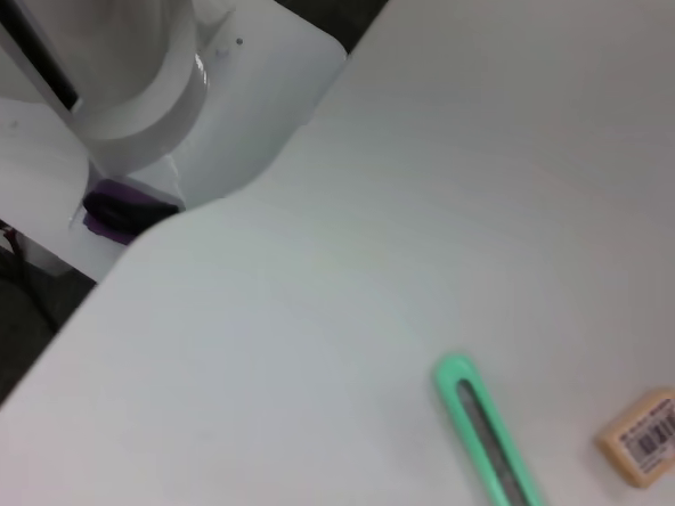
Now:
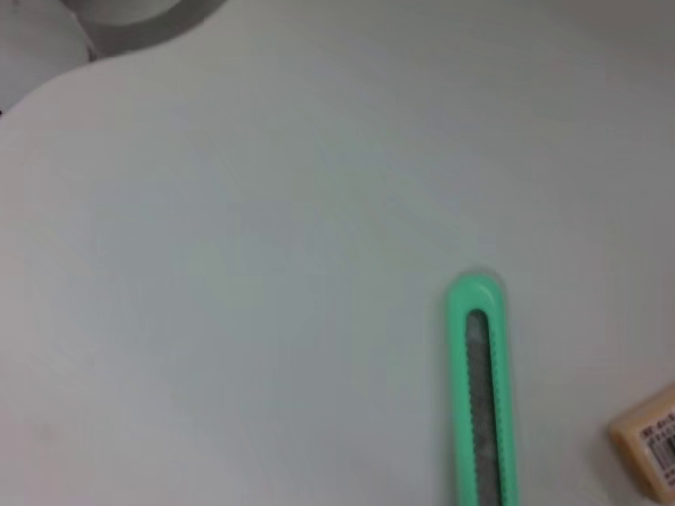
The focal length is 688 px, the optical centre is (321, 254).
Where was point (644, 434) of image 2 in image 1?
[622, 439]
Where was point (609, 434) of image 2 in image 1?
[596, 443]
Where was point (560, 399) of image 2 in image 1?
[558, 421]
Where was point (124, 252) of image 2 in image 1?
[226, 350]
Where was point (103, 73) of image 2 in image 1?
[194, 220]
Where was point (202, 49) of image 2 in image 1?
[264, 194]
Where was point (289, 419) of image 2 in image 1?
[363, 461]
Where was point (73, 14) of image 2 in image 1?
[75, 133]
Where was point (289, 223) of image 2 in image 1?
[343, 314]
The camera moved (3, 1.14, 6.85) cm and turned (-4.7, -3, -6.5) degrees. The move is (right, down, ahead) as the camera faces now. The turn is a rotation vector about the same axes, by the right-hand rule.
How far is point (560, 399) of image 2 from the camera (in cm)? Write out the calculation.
Match in image 1: (558, 421)
Lens distortion: small
With the camera's turn undone = (558, 421) rotated by (4.7, 3, 6.5) degrees = (577, 393)
Parallax in x = 577 - 560 = 17 px
Pixels from centre = 577 - 321 = 256 px
Depth = (focal length * move right - pixels from centre * move ahead) / parallax = (688 * 3 - 256 * 6.85) / 17 = (2064 - 1753.6) / 17 = 310.4 / 17 = 18.3 cm
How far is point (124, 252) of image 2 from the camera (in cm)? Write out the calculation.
Match in image 1: (226, 350)
Lens distortion: small
With the camera's turn undone = (226, 350) rotated by (4.7, 3, 6.5) degrees = (256, 284)
Parallax in x = 256 - 124 = 132 px
Pixels from centre = 256 - 321 = -65 px
Depth = (focal length * move right - pixels from centre * move ahead) / parallax = (688 * 3 - (-65) * 6.85) / 132 = (2064 - (-445.25)) / 132 = 2509.25 / 132 = 19.0 cm
